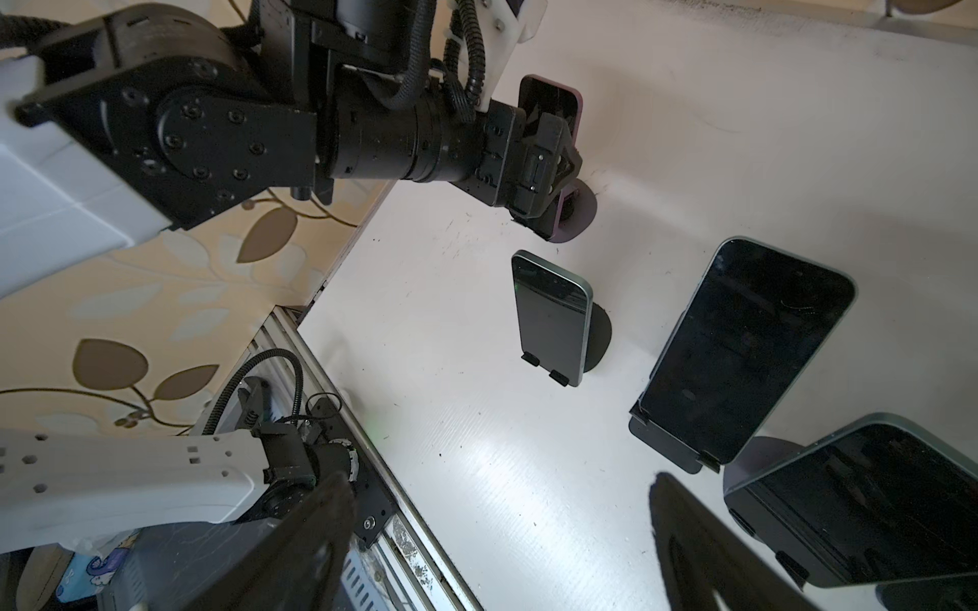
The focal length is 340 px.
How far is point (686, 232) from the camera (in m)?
0.380
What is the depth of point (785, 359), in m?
0.211
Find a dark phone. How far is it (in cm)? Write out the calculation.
Position in the image: (769, 304)
Opposite edges: (673, 437), (797, 258)
Apparent span = √((797 - 673)² + (437 - 258)²) = 218 px
Real span ≈ 14.5 cm
Depth = focal length · real span / apparent span = 340 · 14.5 / 218 = 22.6 cm
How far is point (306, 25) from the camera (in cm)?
14.9
